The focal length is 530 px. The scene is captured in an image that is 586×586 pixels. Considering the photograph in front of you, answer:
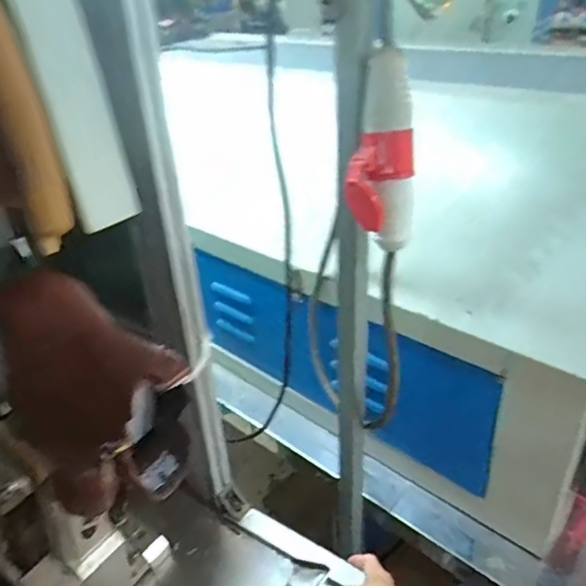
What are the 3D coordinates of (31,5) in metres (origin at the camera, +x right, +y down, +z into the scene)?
(-0.161, -0.176, 0.325)

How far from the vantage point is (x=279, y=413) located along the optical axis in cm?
105.5

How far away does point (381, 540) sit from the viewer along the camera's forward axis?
1.105 m

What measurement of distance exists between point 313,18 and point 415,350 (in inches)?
18.21

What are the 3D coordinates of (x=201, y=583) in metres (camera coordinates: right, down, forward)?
(-0.125, 0.396, 0.721)

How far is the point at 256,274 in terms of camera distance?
0.986 meters

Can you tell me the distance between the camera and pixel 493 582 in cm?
77.6

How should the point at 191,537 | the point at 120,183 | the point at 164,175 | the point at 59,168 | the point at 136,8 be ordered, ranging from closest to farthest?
the point at 59,168, the point at 120,183, the point at 136,8, the point at 164,175, the point at 191,537

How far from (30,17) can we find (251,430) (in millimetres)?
924

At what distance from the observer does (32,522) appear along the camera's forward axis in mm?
552

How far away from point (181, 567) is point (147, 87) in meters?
0.603

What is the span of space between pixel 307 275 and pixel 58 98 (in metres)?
0.587

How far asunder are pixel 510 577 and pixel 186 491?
0.496 metres

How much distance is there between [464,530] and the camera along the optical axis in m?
0.849

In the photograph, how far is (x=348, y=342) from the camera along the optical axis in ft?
2.324

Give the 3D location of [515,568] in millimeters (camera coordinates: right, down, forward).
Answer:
(335, 415, 799)

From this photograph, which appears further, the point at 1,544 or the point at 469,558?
the point at 469,558

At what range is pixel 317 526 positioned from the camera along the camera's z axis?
6.043 ft

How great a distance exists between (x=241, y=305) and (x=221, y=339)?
0.373 feet

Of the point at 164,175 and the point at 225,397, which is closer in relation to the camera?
the point at 164,175

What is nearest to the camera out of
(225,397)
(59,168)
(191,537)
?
(59,168)

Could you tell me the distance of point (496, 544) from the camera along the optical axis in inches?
32.46

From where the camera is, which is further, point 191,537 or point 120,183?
point 191,537
